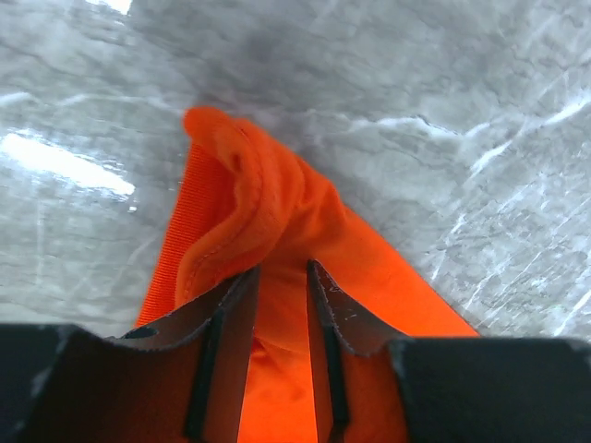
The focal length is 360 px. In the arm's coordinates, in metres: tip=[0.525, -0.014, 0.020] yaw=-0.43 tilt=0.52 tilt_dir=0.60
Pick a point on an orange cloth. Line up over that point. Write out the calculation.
Orange cloth: at (253, 205)
Spot straight below the gripper: (279, 266)
Offset right in the image ≈ -0.012 m
Offset up in the image ≈ 0.033 m
Image right, in the arm's axes = (cos(yaw), sin(yaw)) = (cos(-0.43), sin(-0.43)) = (0.909, -0.417)
Image up, in the arm's axes = (-sin(yaw), cos(yaw)) = (0.417, 0.909)
Move = offset right × image right + offset up × image up = -0.012 × (0.909, -0.417) + 0.033 × (0.417, 0.909) = (0.003, 0.035) m
Goal = tip + move = (0.525, -0.014) + (0.003, 0.035) = (0.528, 0.021) m
Length of the move = √(0.003² + 0.035²) = 0.035 m
Lined up to begin with (within 0.02 m)? 0.035 ≥ 0.02, so no
